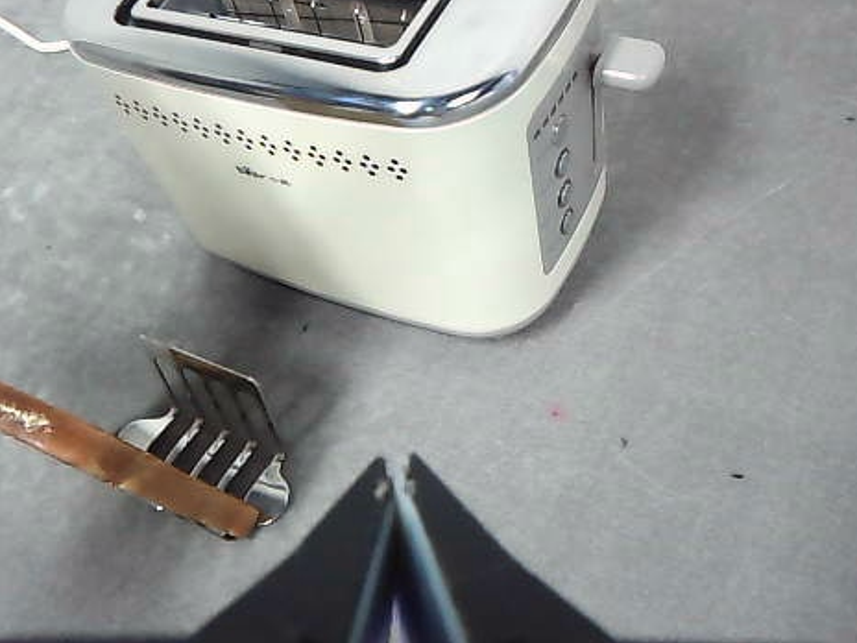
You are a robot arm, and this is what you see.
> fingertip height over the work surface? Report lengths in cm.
27.6 cm
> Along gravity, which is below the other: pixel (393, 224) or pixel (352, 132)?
pixel (393, 224)
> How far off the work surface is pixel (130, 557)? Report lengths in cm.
0.0 cm
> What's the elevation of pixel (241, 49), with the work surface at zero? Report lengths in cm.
18.1 cm
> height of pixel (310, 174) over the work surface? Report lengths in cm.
13.2 cm
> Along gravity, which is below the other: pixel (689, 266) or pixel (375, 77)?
pixel (689, 266)
